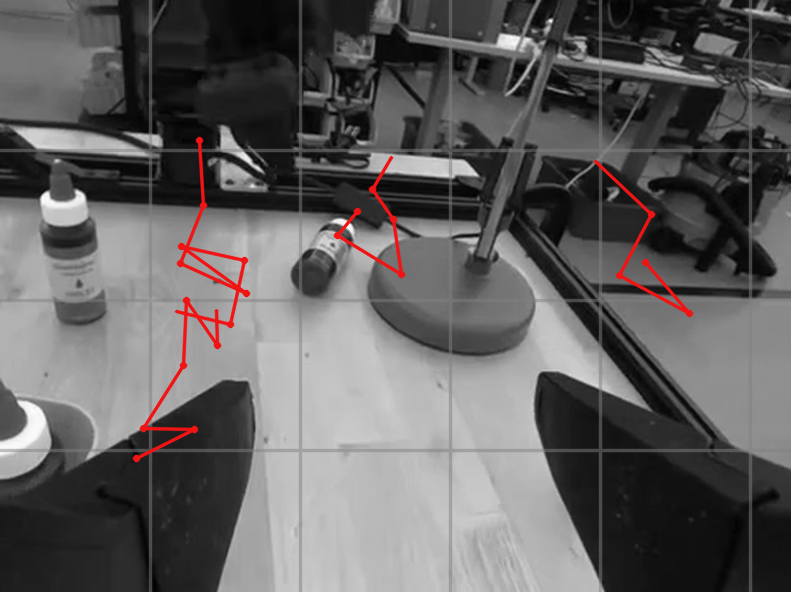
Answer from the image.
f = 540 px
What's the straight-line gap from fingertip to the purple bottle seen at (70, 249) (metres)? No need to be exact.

0.31

